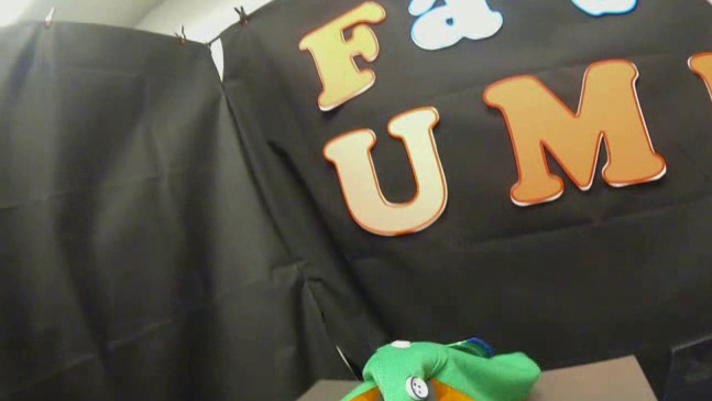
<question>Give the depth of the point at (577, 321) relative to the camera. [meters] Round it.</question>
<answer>The point at (577, 321) sits about 0.73 meters away.</answer>
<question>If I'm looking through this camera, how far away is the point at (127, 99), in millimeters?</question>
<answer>912 millimeters.</answer>
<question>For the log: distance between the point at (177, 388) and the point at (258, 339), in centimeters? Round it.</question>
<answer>roughly 29 centimeters</answer>
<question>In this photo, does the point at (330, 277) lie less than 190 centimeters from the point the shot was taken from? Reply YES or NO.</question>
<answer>YES</answer>
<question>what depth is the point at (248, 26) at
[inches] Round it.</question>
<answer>I'd say 48 inches.</answer>
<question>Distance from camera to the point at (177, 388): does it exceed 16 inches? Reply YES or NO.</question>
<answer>YES</answer>
